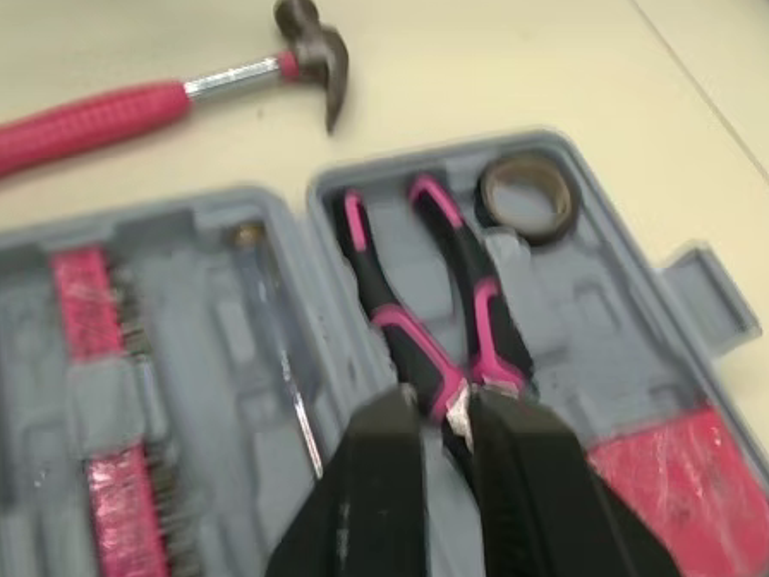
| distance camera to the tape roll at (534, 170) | 28.1 cm |
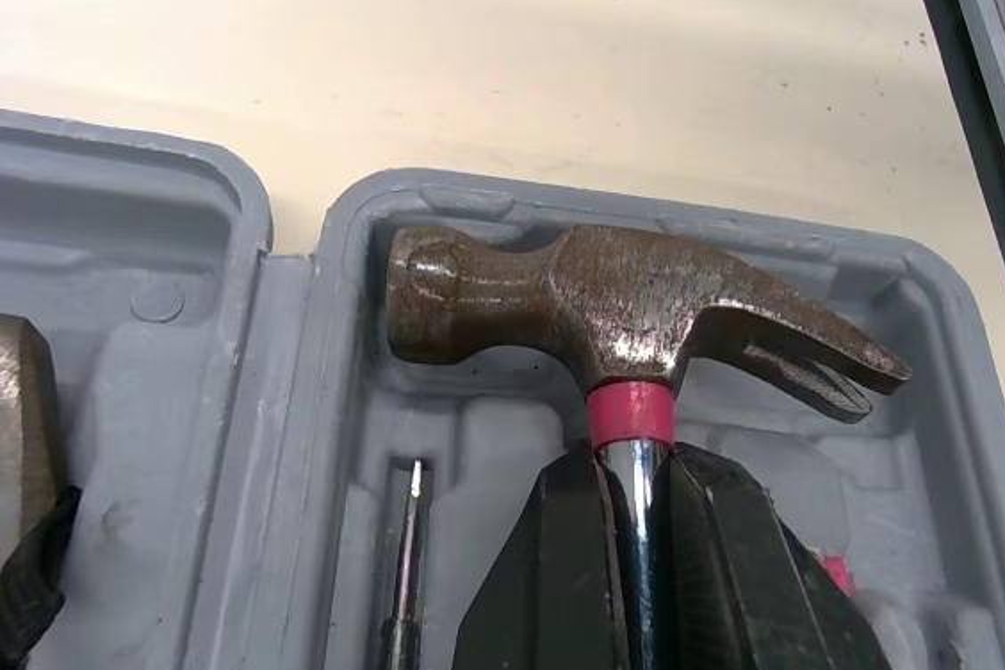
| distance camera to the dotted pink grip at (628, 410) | 9.8 cm |
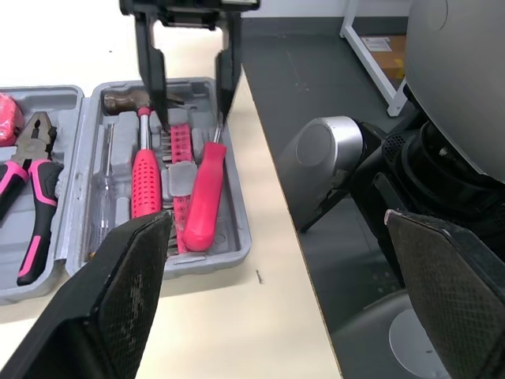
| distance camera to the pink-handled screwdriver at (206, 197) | 21.7 cm |
